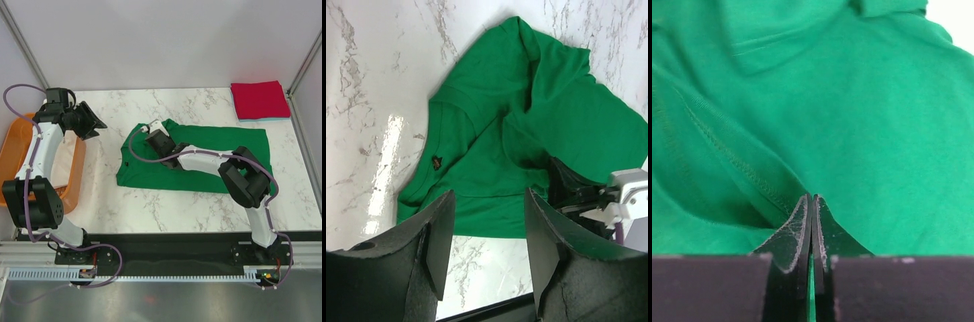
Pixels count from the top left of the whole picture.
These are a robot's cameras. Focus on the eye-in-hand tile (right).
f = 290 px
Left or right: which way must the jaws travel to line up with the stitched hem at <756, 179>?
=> Left.
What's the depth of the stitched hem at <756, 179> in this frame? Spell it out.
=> Sixteen centimetres.
